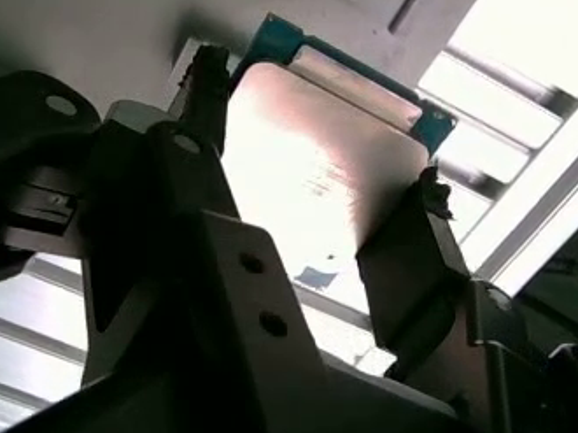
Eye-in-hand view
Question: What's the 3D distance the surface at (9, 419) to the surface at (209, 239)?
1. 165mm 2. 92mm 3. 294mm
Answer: 3. 294mm

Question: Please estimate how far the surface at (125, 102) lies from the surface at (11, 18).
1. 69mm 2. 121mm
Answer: 2. 121mm

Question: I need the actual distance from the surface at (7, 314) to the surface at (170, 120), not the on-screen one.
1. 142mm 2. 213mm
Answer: 2. 213mm

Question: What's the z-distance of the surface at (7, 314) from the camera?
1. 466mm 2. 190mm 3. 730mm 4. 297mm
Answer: 4. 297mm

